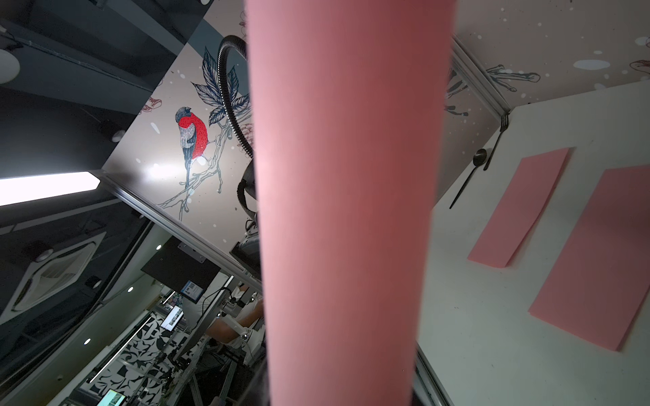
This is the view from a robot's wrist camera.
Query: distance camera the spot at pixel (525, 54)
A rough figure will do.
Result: 64 cm
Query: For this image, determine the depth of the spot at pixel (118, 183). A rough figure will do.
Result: 76 cm
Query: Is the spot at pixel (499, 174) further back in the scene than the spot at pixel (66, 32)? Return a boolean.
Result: false
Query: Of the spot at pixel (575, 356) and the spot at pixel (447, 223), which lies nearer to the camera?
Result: the spot at pixel (575, 356)
